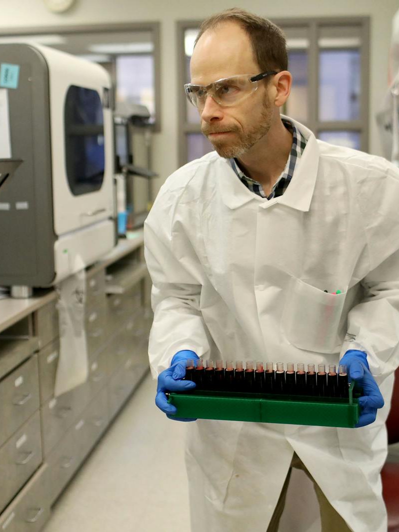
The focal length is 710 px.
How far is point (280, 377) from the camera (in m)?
1.311
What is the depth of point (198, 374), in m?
1.339
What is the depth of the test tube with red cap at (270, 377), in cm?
130.8
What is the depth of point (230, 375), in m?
1.322
